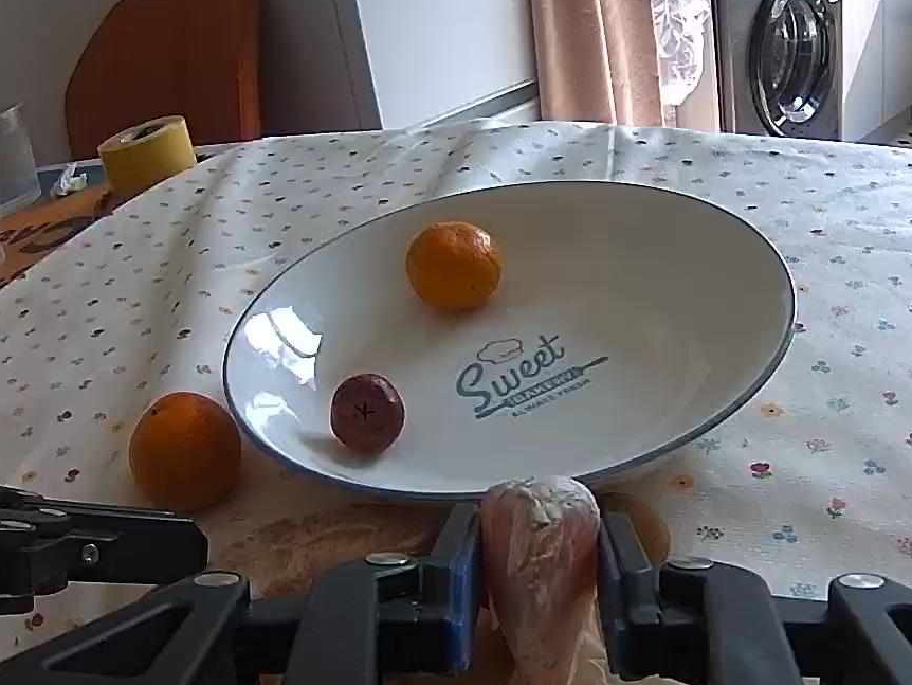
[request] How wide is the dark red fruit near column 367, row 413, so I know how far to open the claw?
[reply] About 0.027 m.
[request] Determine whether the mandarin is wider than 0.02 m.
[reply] Yes
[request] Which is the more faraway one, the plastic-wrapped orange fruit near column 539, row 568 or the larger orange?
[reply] Farther: the larger orange
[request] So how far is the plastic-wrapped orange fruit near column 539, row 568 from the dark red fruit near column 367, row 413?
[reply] About 0.160 m, straight-line.
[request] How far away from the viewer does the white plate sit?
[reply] That's 0.321 m.
